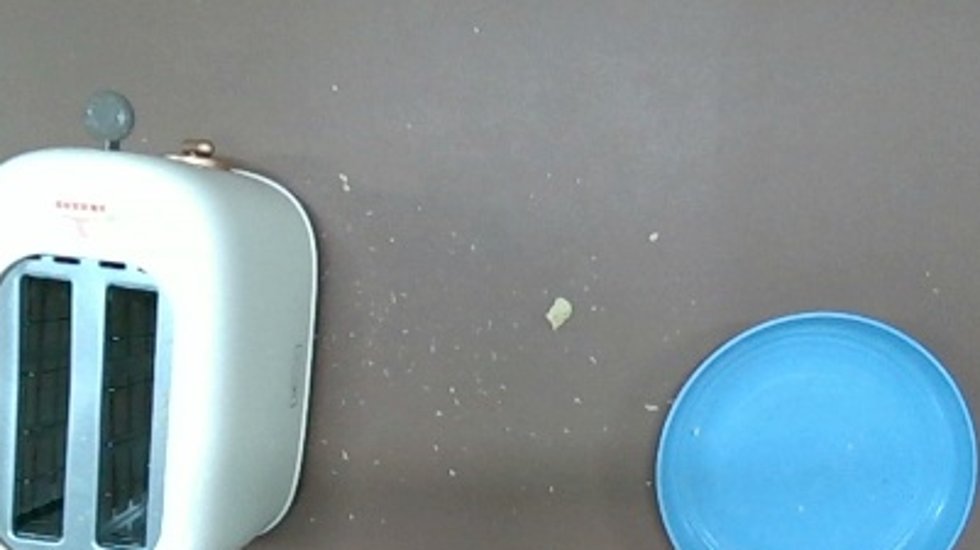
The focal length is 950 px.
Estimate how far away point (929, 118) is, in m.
0.576
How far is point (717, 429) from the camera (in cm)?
60.3
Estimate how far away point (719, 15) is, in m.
0.571
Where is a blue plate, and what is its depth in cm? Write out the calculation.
Position in the image: (819, 451)
Edge pixels: (658, 469), (976, 469)
Size in the image = 976 − 658 = 318 px
Actual size ≈ 19.7 cm
Distance = focal length × actual size ÷ size in the image = 950 × 19.7 ÷ 318 = 58.9 cm
